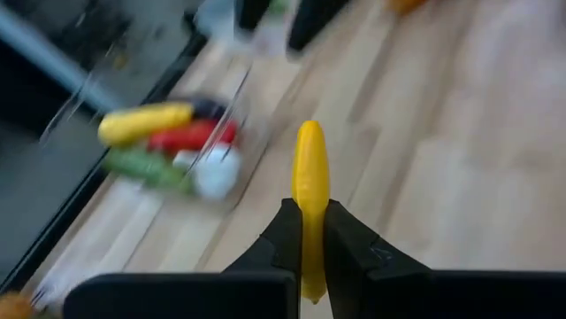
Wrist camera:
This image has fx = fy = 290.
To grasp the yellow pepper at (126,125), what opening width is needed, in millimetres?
Roughly 40 millimetres.
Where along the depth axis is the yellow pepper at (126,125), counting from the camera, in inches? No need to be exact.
The camera is 14 inches from the yellow pepper at (126,125).
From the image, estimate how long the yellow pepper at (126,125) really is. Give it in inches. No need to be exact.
Roughly 5 inches at its longest.
